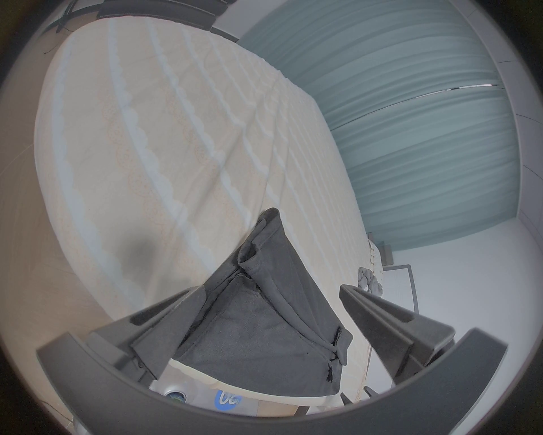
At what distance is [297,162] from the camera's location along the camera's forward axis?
36.0cm

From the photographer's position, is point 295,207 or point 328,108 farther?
point 328,108

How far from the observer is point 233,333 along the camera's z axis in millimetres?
119

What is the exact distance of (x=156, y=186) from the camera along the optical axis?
112 millimetres

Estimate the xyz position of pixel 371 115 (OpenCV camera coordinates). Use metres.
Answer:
(0.943, -0.963, 1.021)

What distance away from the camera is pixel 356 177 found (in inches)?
54.49

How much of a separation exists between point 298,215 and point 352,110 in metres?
1.475

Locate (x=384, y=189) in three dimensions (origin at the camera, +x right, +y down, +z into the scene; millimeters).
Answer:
(1195, -308, 1293)

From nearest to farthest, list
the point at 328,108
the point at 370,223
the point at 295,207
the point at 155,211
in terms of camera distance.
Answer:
the point at 155,211 → the point at 295,207 → the point at 328,108 → the point at 370,223

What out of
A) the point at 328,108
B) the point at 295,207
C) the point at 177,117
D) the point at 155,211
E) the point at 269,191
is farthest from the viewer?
the point at 328,108

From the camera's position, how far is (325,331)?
0.888 ft

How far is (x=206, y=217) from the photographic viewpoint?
0.149m

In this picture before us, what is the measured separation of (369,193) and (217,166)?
167.6 centimetres

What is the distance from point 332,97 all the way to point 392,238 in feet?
5.756

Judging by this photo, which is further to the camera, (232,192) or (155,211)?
(232,192)

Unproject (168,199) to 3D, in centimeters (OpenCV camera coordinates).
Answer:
(-9.6, -1.7, 12.0)

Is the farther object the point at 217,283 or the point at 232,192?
the point at 232,192

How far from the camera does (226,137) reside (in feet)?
0.617

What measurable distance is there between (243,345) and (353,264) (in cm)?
68.6

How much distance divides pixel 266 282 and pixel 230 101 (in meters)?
0.297

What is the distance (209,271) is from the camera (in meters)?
0.139

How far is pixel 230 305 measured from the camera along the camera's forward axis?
5.13 inches

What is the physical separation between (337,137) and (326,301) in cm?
149.9
